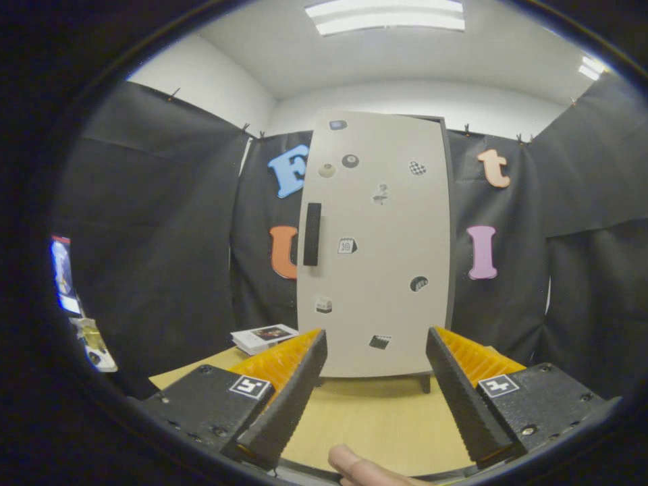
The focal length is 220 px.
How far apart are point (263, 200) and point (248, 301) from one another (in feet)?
2.172

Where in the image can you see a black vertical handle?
(312, 234)

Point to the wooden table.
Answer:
[364, 418]

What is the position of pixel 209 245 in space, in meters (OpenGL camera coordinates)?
(-0.647, -0.008, -1.123)

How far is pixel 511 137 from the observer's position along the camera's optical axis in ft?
2.737

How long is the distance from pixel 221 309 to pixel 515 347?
1.682 meters

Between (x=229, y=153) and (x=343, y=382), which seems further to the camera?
(x=229, y=153)

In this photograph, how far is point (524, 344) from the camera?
69.5 centimetres

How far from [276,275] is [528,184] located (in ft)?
4.991

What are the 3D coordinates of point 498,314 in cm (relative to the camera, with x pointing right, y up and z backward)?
(85.7, -41.6, -80.0)

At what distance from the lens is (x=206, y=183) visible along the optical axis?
3.560 ft

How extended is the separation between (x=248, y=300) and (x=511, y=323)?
1.464m

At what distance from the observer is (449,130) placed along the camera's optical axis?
0.973m

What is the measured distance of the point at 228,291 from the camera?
3.935 ft

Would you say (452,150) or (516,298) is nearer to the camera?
(516,298)

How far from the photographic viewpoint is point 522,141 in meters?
0.789

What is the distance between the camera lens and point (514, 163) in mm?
812

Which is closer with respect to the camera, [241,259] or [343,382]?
[343,382]

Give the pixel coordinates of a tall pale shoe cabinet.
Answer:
(374, 257)

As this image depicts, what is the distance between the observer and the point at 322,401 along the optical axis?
0.462 metres

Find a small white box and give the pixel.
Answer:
(264, 338)

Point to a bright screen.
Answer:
[63, 273]
